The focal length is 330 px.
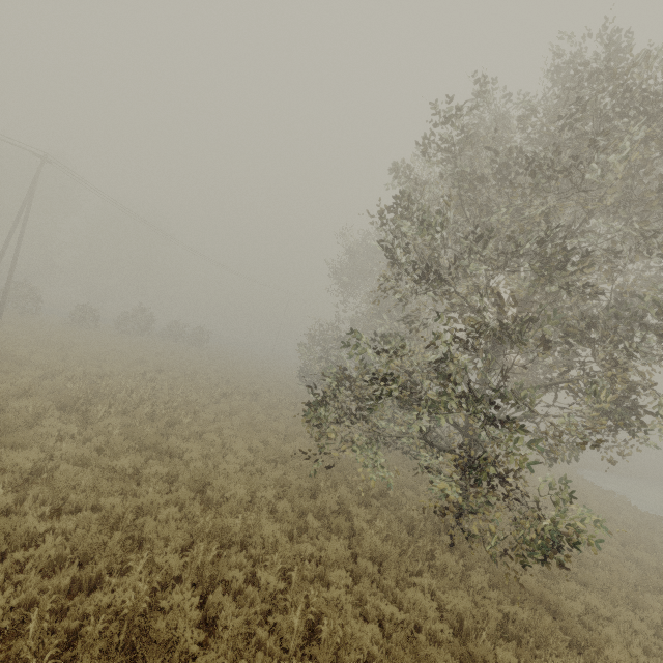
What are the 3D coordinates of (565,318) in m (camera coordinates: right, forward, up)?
(5.27, 7.48, 0.29)

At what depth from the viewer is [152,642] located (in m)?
4.40

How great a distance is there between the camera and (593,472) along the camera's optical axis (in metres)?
33.0

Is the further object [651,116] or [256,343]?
[256,343]

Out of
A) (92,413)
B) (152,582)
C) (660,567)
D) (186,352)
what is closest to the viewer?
(152,582)

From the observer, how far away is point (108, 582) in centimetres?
538

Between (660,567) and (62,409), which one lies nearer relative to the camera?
(62,409)

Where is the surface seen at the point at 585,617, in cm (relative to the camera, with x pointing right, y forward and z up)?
(617, 805, -695)

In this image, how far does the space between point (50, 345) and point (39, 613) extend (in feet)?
62.9

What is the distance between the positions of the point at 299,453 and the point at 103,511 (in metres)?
7.16

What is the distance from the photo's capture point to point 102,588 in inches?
212

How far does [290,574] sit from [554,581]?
7988 mm

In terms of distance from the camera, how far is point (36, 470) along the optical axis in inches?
311

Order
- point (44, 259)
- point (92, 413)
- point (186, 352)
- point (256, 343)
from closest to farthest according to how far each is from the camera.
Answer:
point (92, 413) < point (186, 352) < point (44, 259) < point (256, 343)

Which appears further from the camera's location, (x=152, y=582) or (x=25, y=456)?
(x=25, y=456)

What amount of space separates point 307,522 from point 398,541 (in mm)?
2473

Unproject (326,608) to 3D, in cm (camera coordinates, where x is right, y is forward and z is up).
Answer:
(-8, 559, -467)

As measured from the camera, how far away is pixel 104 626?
4.72 metres

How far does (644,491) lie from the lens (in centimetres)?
3141

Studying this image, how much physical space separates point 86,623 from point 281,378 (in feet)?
97.0

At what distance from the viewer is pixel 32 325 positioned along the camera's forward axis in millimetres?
22344

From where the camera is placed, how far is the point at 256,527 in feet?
25.7
